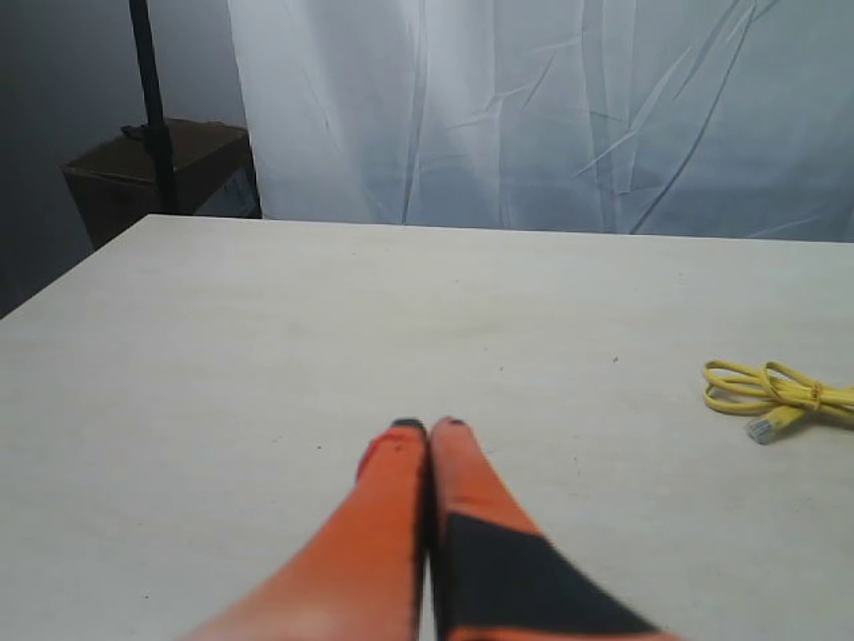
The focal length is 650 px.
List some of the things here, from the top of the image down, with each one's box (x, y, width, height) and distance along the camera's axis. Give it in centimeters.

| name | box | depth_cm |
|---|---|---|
| white plastic sheet | [231, 0, 623, 240] | 72.8 |
| brown box | [63, 120, 197, 128] | 88.5 |
| yellow ethernet cable | [703, 361, 151, 84] | 42.3 |

